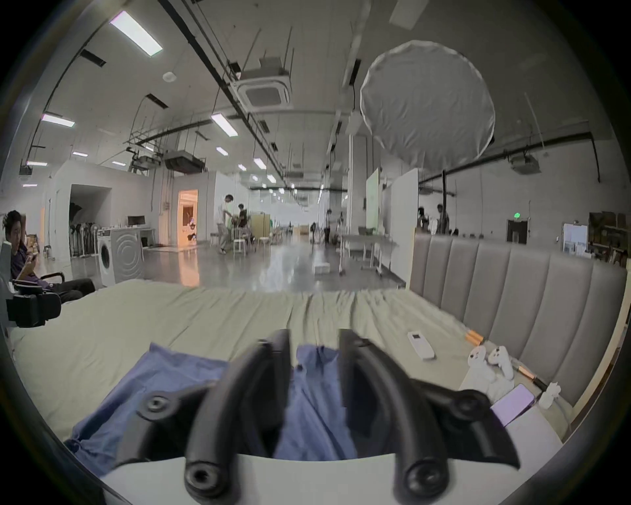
Checking the surface at (360, 262) against the surface at (188, 197), the one with less depth is the surface at (360, 262).
The distance between the lens and the surface at (359, 285) is 2.8 m.
Comparing the surface at (355, 105) and the surface at (194, 320), the more distant object is the surface at (355, 105).
Looking through the camera, the surface at (268, 119) is about 5.6 m away.
The camera is separated from the surface at (155, 295) by 0.7 m.
The Euclidean distance from the surface at (360, 262) to the surface at (268, 119) measures 6.0 m.
